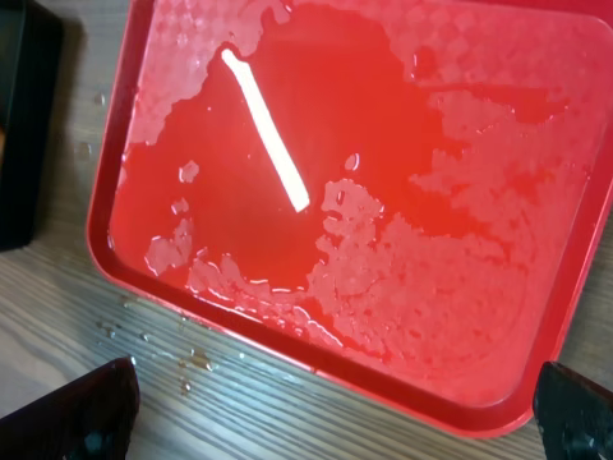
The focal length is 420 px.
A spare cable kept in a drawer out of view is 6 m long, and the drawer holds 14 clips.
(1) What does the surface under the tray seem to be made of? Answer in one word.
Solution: Wood
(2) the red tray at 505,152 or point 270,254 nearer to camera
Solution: The red tray at 505,152.
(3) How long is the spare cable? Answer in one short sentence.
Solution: The spare cable is 6 m long.
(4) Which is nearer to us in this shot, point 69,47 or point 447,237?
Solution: Point 447,237.
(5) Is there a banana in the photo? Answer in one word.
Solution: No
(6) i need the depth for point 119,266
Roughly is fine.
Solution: 41 centimetres.
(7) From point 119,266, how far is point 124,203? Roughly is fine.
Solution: 6 centimetres.
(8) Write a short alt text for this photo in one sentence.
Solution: A wet red tray with a thin white strip in it sits on a wood-grain surface.
